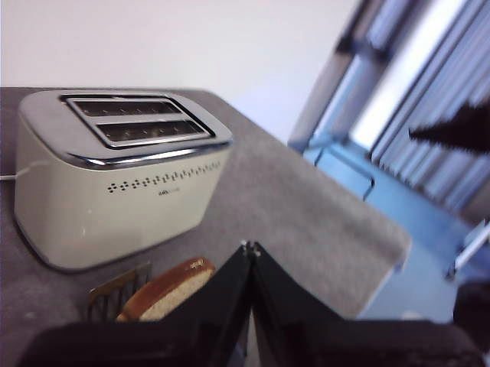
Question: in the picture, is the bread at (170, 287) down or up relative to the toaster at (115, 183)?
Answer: down

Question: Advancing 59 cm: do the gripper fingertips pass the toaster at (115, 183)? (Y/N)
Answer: Y

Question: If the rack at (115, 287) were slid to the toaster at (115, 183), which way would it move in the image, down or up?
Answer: up

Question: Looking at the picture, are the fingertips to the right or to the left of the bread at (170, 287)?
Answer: right

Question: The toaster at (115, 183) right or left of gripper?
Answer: left

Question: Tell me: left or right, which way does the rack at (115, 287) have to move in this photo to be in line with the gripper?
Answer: right

